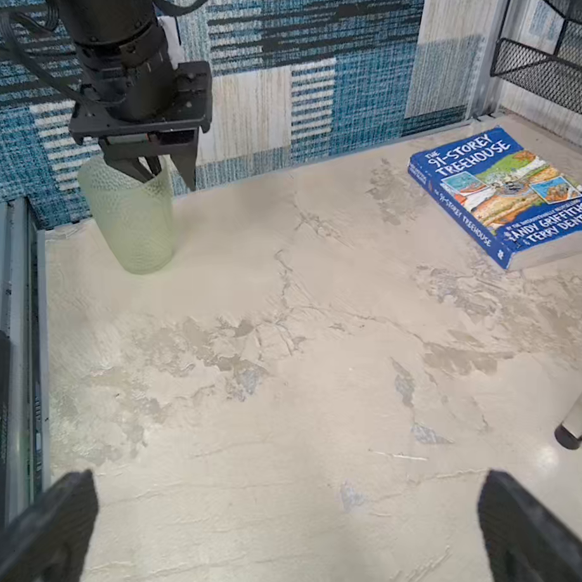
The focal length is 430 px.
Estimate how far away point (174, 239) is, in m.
0.441
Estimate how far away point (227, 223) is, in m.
0.488
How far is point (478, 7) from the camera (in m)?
0.653
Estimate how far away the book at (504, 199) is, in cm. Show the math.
Physical size: about 20.2 cm
Edges: (431, 149), (580, 251)
Size in the image = sqrt((580 - 431)^2 + (251 - 149)^2) = 181 px
Depth = focal length * physical size / size in the image = 430 * 20.2 / 181 = 48.0 cm
